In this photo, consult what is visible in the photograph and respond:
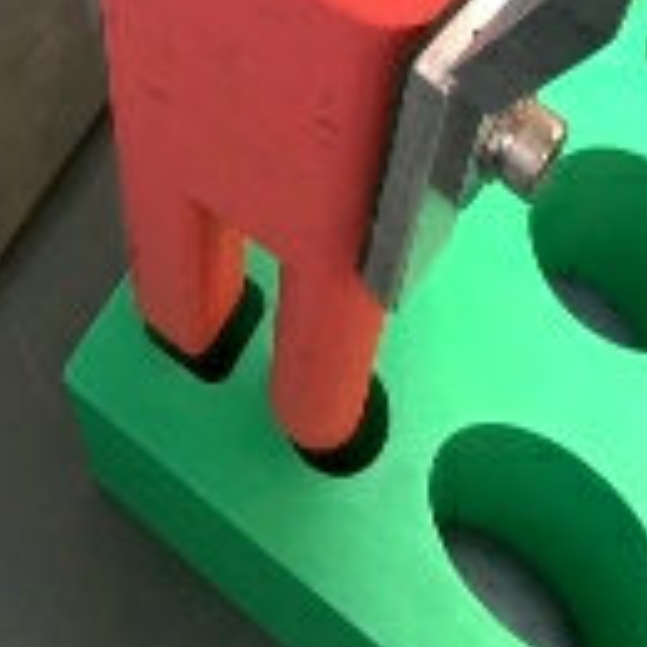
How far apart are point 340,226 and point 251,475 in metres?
0.072

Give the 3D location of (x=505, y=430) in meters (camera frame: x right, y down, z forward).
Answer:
(0.045, 0.020, 0.207)

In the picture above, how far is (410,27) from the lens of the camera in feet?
0.363

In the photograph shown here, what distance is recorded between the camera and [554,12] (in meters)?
0.098

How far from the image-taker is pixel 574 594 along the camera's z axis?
231mm

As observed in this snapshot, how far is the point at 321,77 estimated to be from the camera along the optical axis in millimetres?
119

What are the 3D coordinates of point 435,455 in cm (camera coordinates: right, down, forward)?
(2.7, 2.4, 20.0)

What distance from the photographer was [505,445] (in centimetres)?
21.1

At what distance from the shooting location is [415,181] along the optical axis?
118 millimetres

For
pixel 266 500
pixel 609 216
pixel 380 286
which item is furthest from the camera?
pixel 609 216

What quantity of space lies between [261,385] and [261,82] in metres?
0.087

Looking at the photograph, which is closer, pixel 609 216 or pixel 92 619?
pixel 92 619

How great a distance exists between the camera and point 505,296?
221 mm

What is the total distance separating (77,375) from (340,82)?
111 mm

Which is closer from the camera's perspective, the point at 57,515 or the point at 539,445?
the point at 539,445

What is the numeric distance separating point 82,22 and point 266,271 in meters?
0.129

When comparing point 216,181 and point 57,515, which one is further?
point 57,515

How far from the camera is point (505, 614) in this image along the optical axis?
234 millimetres

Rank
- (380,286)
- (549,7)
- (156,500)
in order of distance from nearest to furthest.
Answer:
(549,7) < (380,286) < (156,500)

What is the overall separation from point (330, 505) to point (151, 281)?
0.059m

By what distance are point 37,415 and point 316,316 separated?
133 mm

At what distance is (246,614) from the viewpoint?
0.741ft

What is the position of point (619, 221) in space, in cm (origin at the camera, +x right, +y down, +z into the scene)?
(9.3, -2.5, 26.2)
